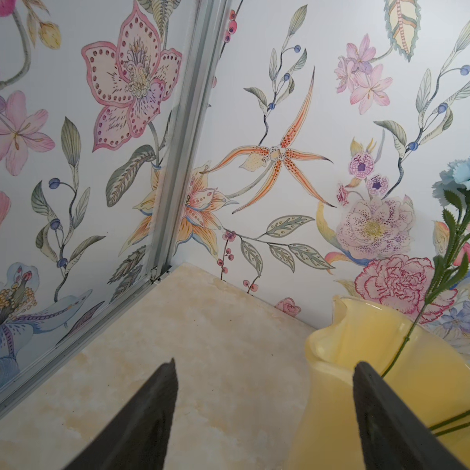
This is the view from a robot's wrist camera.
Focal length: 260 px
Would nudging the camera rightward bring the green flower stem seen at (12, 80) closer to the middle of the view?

No.

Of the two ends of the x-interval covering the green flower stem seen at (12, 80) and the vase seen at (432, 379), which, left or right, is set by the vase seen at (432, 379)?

Right.

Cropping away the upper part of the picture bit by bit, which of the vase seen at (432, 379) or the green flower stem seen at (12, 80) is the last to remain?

The vase.

